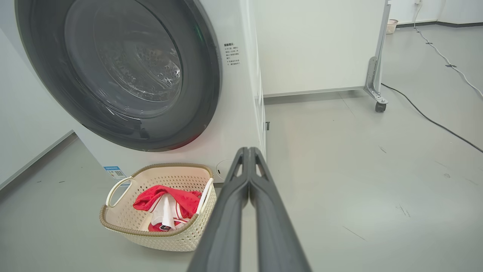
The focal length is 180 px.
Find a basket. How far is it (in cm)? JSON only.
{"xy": [186, 176], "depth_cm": 61.6}
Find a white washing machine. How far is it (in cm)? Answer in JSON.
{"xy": [145, 63], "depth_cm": 45.4}
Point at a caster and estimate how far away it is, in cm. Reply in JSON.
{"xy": [379, 106], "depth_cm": 89.6}
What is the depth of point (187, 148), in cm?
57.2
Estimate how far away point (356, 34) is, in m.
0.847
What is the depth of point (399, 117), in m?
0.854
